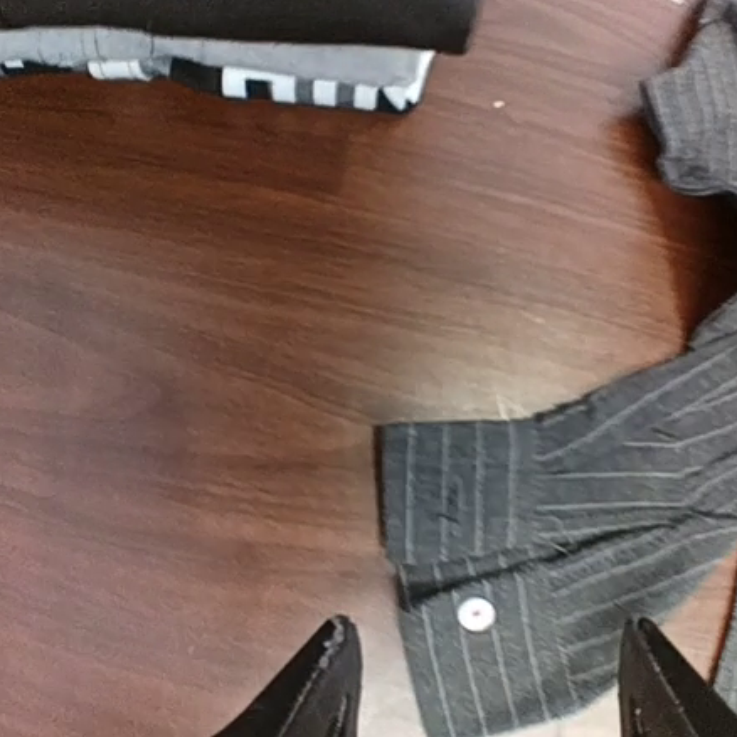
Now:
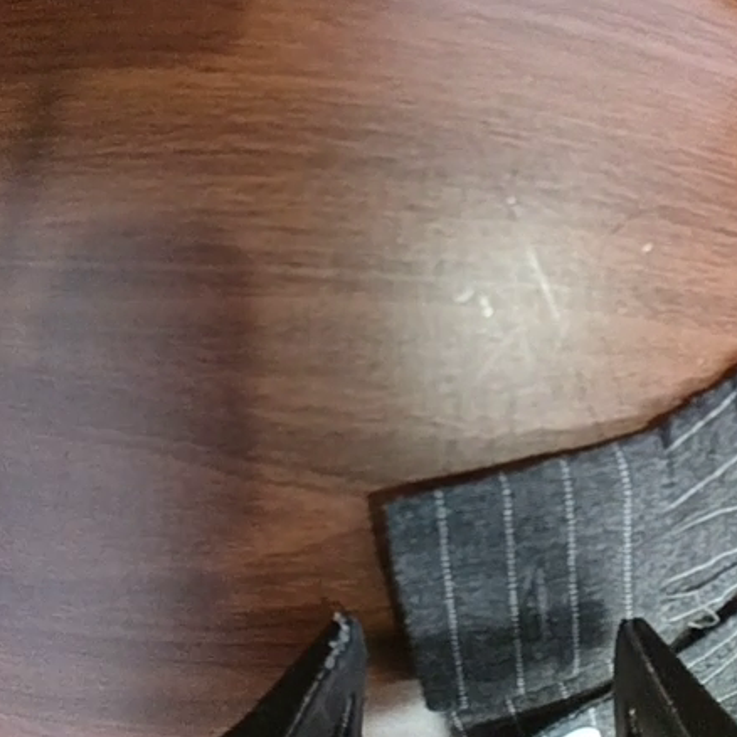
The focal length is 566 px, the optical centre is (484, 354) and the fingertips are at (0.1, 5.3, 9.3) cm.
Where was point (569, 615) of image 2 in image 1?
[474, 510]
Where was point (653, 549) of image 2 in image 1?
[528, 482]
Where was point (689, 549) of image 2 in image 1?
[553, 491]
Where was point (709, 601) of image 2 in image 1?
[569, 531]
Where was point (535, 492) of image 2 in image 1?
[461, 433]
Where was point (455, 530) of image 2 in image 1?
[416, 444]
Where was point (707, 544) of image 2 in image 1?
[567, 493]
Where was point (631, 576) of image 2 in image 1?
[513, 494]
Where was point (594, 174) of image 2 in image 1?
[514, 278]
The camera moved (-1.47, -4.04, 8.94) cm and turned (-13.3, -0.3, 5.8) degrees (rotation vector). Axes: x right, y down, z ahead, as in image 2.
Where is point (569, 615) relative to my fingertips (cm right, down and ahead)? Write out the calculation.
In image 1: (474, 510)
Lens distortion: significant, but it mostly cancels in the depth
Corrected for the turn = (474, 510) rotated by (13.3, 0.3, -5.8) degrees = (486, 375)
Parallax in y = 375 − 615 = -240 px
Pixels from centre = 375 − 354 = 21 px
Depth = (focal length × move down − pixels from centre × move ahead) ÷ parallax = (566 × (-4.04) − 21 × 8.94) ÷ (-240) = (-2286.64 − 187.74) ÷ (-240) = -2474.38 ÷ (-240) = 10.3 cm
Right of the camera ≈ 1.7 cm
Down from the camera ≈ 5.2 cm
From the fingertips = (right, down, depth) − fingertips = (1.7, 5.2, 10.3) − (0.1, 5.3, 9.3) = (1.6, -0.1, 1.0) cm
Would closing now pinch that exact spot? maybe
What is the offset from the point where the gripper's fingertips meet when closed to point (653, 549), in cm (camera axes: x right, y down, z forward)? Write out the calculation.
In image 1: (528, 482)
Lens distortion: significant, but it mostly cancels in the depth
Corrected for the turn = (528, 482) rotated by (13.3, 0.3, -5.8) degrees = (536, 344)
Parallax in y = 344 − 549 = -205 px
Pixels from centre = 344 − 354 = -10 px
Depth = (focal length × move down − pixels from centre × move ahead) ÷ parallax = (566 × (-4.04) − (-10) × 8.94) ÷ (-205) = (-2286.64 − (-89.4)) ÷ (-205) = -2197.24 ÷ (-205) = 10.7 cm
Right of the camera ≈ 3.4 cm
Down from the camera ≈ 4.0 cm
From the fingertips = (right, down, depth) − fingertips = (3.4, 4.0, 10.7) − (0.1, 5.3, 9.3) = (3.3, -1.3, 1.4) cm
Would closing now pinch that exact spot? no
